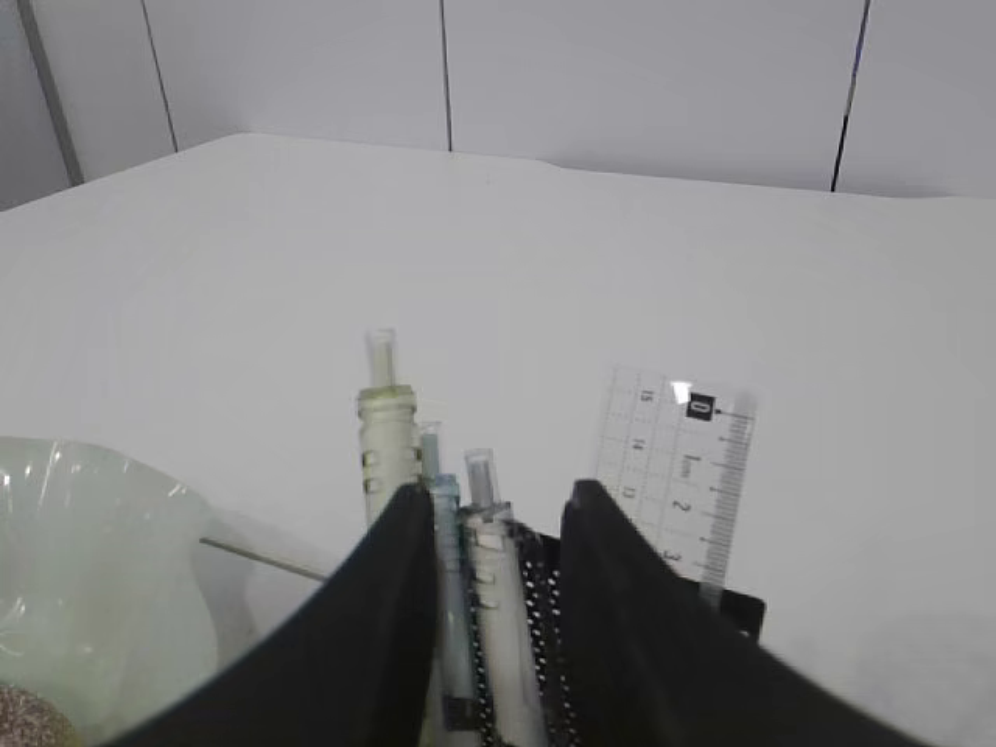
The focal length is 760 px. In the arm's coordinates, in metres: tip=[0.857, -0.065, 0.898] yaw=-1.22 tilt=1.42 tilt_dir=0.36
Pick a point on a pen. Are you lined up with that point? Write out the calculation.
Pen: pixel (503, 601)
Spot straight below the gripper: (498, 700)
Offset right in the picture ~ 0.002 m
Offset up in the picture ~ 0.013 m
Picture right, in the arm's axes = (cos(yaw), sin(yaw)) = (cos(-1.22), sin(-1.22)) = (0.344, -0.939)
Picture up, in the arm's axes = (-sin(yaw), cos(yaw)) = (0.939, 0.344)
Move = offset right * picture right + offset up * picture up = 0.002 * (0.344, -0.939) + 0.013 * (0.939, 0.344) = (0.013, 0.003) m
New position = tip + move = (0.857, -0.065) + (0.013, 0.003) = (0.870, -0.062) m
Length of the move = sqrt(0.013**2 + 0.003**2) = 0.013 m
Lined up (within 0.02 m)? 0.013 < 0.02, so yes
